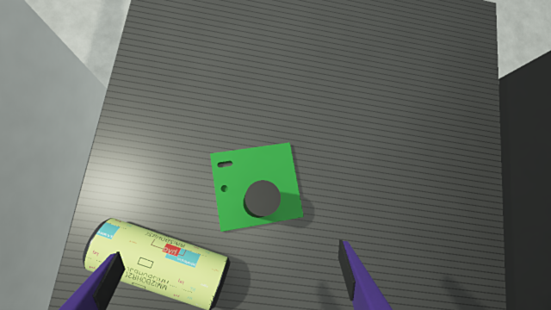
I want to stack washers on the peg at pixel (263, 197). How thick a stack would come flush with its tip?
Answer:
About 67 millimetres
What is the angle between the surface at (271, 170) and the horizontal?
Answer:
About 0°
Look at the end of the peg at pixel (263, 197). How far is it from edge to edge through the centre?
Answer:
About 34 millimetres
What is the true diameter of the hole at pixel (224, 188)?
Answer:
About 8 millimetres
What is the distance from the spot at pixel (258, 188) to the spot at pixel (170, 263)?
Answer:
About 110 millimetres
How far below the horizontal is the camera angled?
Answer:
About 76°
